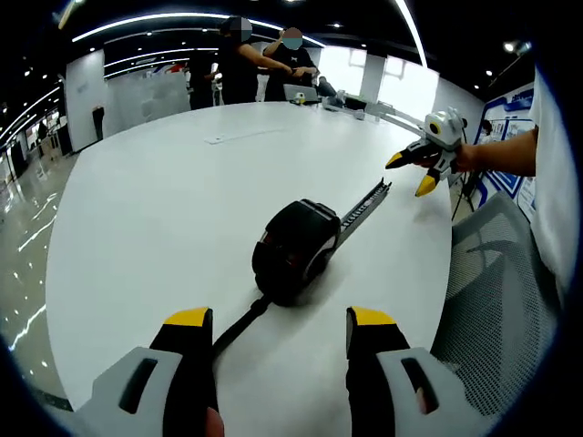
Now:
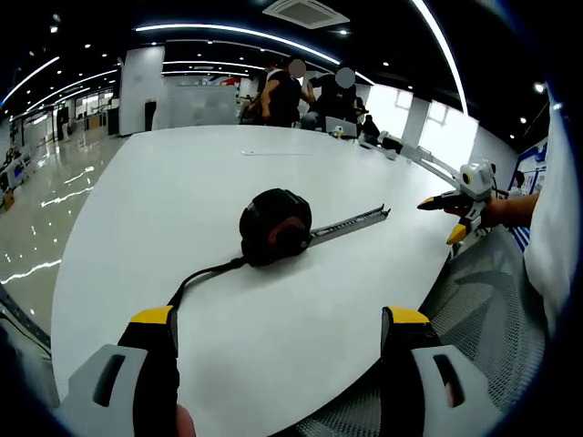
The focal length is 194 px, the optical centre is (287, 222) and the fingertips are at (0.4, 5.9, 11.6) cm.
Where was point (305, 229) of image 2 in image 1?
[334, 244]
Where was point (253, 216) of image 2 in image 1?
[273, 249]
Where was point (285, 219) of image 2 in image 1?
[319, 248]
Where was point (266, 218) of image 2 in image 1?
[292, 251]
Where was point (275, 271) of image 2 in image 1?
[307, 303]
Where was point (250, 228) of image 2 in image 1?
[272, 269]
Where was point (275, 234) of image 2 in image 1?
[308, 268]
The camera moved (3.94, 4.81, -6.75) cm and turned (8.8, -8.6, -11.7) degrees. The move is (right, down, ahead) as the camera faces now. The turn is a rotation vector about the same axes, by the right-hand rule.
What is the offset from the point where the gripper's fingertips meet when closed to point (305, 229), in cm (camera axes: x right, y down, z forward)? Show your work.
Match in image 1: (334, 244)
Lens distortion: small
Without the rotation = (334, 244) rotated by (-8.8, 8.6, 11.7) degrees = (359, 290)
Shift in y = 290 - 229 = 61 px
Pixels from centre = 290 - 222 = 68 px
Depth = (focal length × move down - pixels from centre × move ahead) / shift = (194 × 4.81 - 68 × (-6.75)) / 61 = (933.14 - (-459)) / 61 = 1392.14 / 61 = 22.8 cm
Right of the camera = (x - centre x) × depth / focal length = (305 - 287) × 22.8 / 194 = 2.1 cm
Down from the camera = (y - centre y) × depth / focal length = (229 - 222) × 22.8 / 194 = 0.8 cm
Offset = (right, down, depth) - fingertips = (2.1, 0.8, 22.8) - (0.4, 5.9, 11.6) = (1.7, -5.1, 11.2) cm
Would closing now pinch that exact spot? no
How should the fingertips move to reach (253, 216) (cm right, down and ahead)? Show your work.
Match in image 1: (273, 249)
Lens distortion: small
Without the rotation = (273, 249) rotated by (-8.8, 8.6, 11.7) degrees = (294, 280)
Shift in y = 280 - 216 = 64 px
Pixels from centre = 280 - 222 = 58 px
Depth = (focal length × move down - pixels from centre × move ahead) / shift = (194 × 4.81 - 58 × (-6.75)) / 64 = (933.14 - (-391.5)) / 64 = 1324.64 / 64 = 20.7 cm
Right of the camera = (x - centre x) × depth / focal length = (253 - 287) × 20.7 / 194 = -3.6 cm
Down from the camera = (y - centre y) × depth / focal length = (216 - 222) × 20.7 / 194 = -0.6 cm
Offset = (right, down, depth) - fingertips = (-3.6, -0.6, 20.7) - (0.4, 5.9, 11.6) = (-4.0, -6.5, 9.1) cm
Would closing now pinch that exact spot? no
